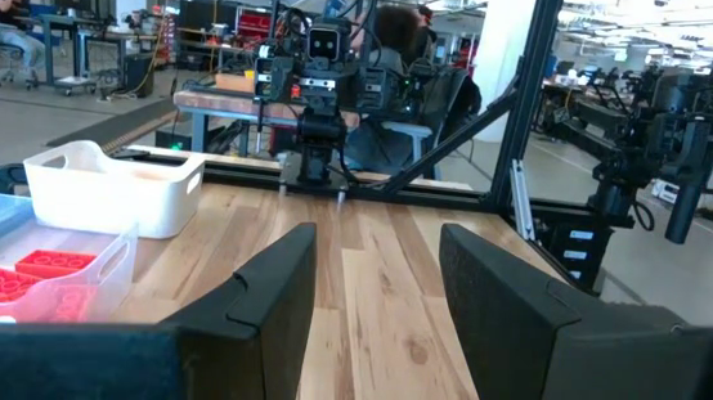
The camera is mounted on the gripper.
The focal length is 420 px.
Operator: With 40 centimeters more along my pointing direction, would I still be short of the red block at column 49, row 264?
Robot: No.
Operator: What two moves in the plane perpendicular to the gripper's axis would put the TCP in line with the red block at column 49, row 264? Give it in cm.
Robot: Left by 29.8 centimeters / down by 16.3 centimeters.
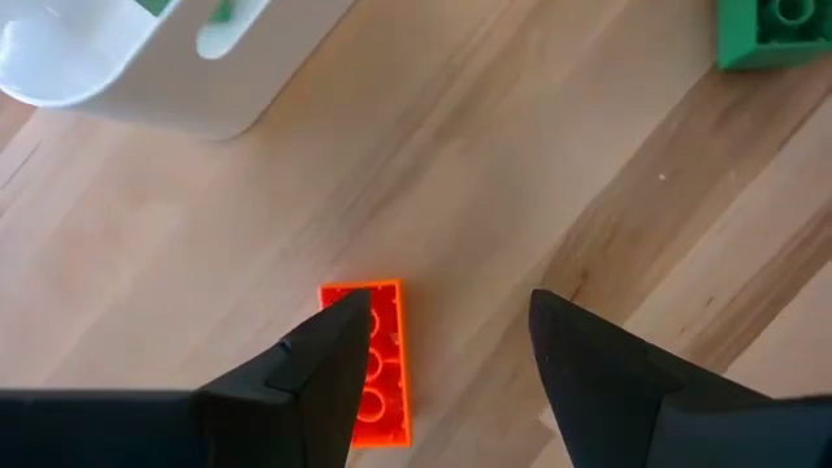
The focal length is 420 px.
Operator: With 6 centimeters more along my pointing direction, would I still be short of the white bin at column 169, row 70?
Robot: No.
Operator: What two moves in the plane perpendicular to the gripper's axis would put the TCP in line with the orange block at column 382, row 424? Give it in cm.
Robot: Left by 2.4 centimeters / down by 6.9 centimeters.
